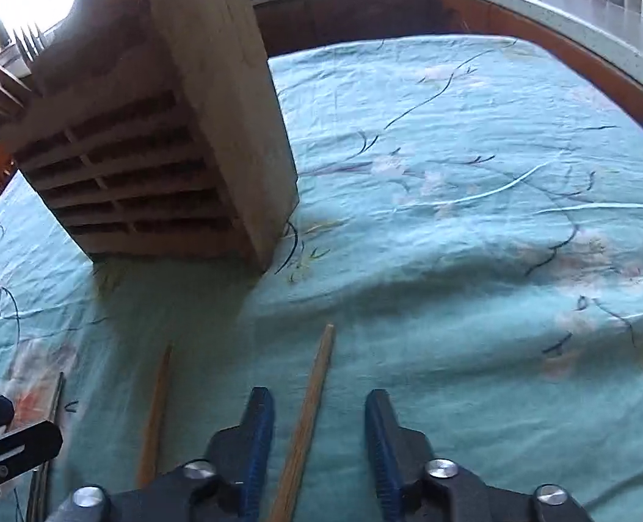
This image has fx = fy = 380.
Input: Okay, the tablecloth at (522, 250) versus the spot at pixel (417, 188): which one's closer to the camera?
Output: the tablecloth at (522, 250)
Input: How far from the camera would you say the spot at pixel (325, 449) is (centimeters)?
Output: 11.6cm
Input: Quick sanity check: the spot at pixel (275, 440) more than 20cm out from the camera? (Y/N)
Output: N
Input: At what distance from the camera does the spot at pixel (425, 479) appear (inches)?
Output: 2.7in
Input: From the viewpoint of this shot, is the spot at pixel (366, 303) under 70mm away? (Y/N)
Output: N
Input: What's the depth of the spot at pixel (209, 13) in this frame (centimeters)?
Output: 11.4cm
